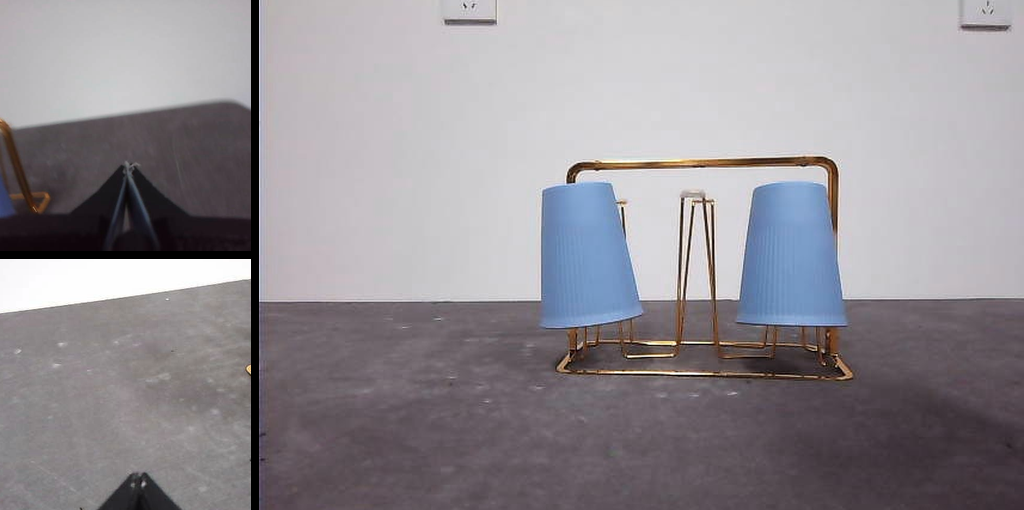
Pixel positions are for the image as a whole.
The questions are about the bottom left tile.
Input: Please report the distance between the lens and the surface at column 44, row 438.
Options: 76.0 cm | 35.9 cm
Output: 35.9 cm
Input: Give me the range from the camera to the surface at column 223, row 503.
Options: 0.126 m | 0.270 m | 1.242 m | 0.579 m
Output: 0.270 m
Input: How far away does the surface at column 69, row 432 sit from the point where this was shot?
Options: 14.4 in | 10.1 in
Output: 14.4 in
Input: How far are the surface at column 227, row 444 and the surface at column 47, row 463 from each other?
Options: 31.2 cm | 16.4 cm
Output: 16.4 cm
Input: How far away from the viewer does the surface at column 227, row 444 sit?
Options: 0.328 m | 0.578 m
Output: 0.328 m
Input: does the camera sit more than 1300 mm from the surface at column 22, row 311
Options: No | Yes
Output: No
